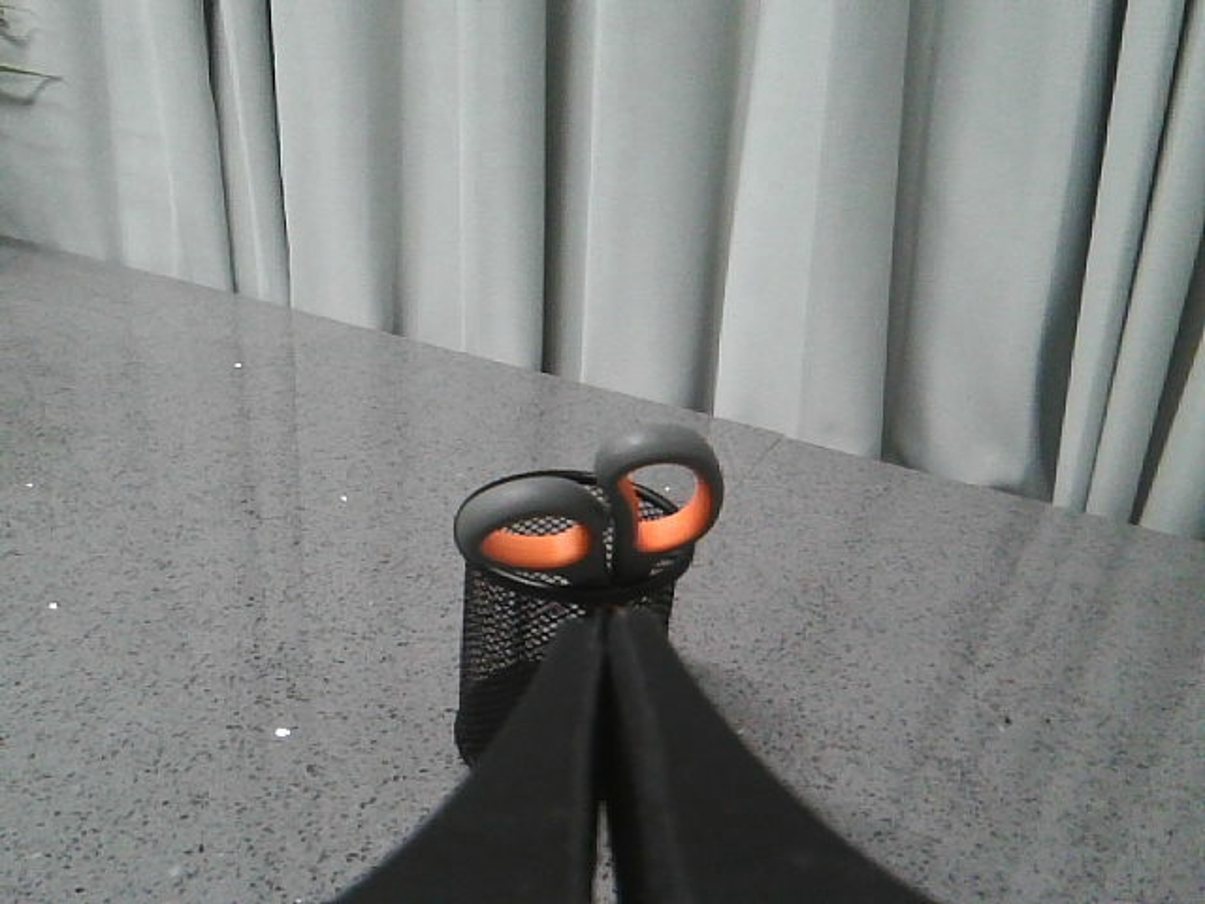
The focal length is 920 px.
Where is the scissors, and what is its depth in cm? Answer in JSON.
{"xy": [516, 513], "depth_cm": 25.3}
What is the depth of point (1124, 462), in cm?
60.2
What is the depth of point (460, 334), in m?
0.810
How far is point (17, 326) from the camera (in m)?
0.767
